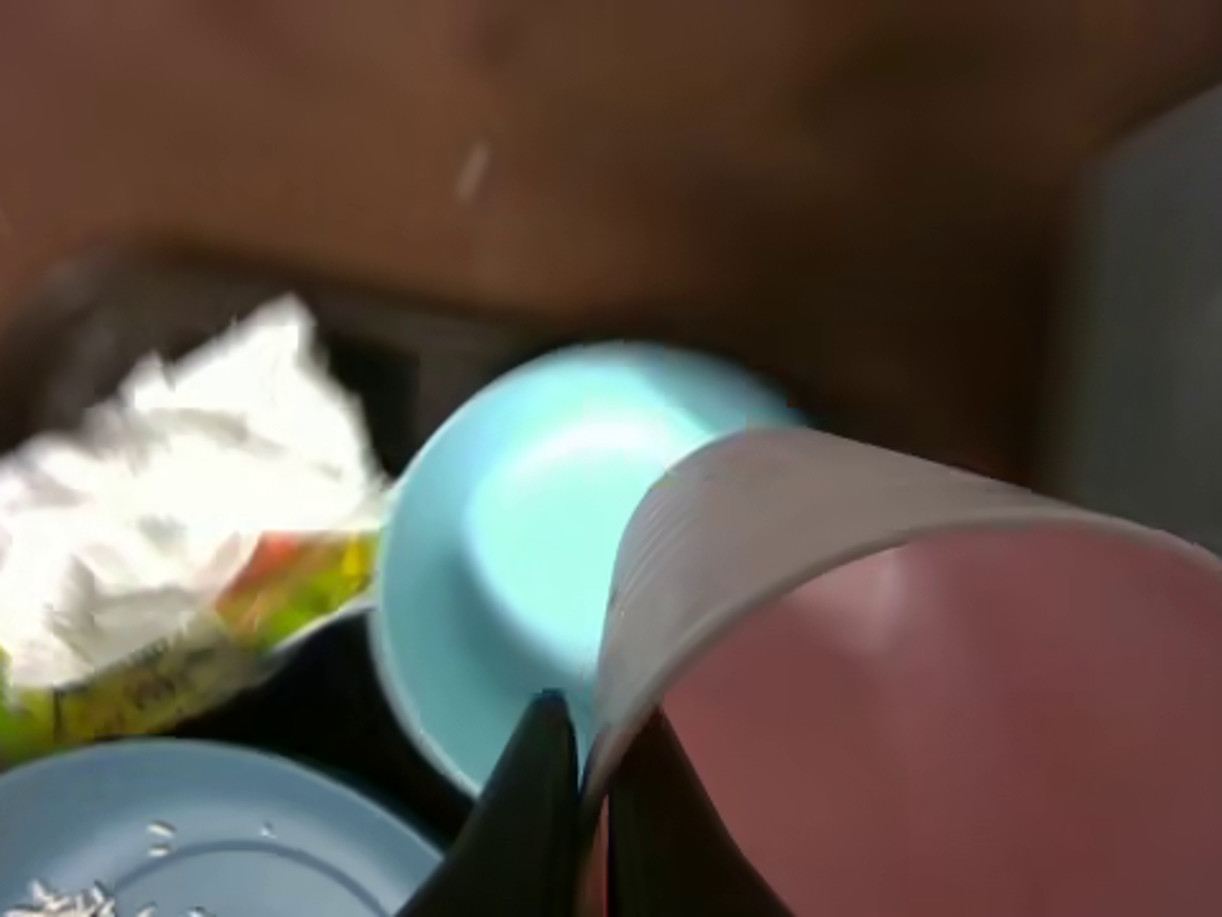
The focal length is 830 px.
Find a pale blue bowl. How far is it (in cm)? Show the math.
Pixel: (520, 546)
Edge pixels: (413, 741), (665, 350)
Apparent size = √((665 - 413)² + (741 - 350)²) = 465 px
True size ≈ 11.6 cm
Distance from the camera = focal length · true size / apparent size = 830 · 11.6 / 465 = 20.7 cm
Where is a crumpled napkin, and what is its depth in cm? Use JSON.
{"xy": [179, 497], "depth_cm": 22.5}
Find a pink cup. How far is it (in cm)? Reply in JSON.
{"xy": [966, 689], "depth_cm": 12.5}
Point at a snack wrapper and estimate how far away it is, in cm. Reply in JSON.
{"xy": [154, 673], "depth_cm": 23.8}
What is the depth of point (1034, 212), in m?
0.27
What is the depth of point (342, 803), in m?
0.20
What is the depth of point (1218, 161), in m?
0.22
